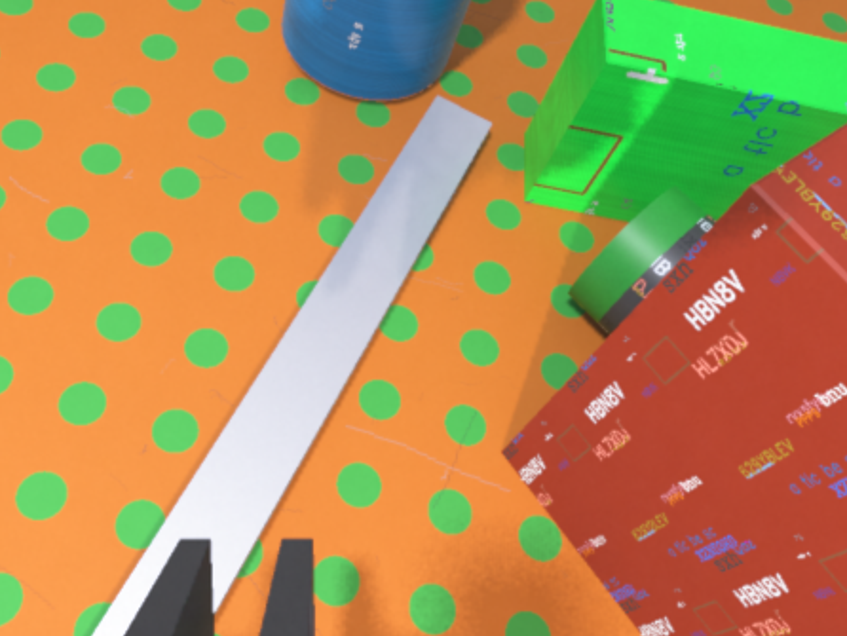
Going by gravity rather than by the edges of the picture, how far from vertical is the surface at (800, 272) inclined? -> 0 deg.
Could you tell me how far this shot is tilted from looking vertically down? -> 31 deg.
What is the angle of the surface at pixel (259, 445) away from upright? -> 90 deg.
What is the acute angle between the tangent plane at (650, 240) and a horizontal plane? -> 27 deg.
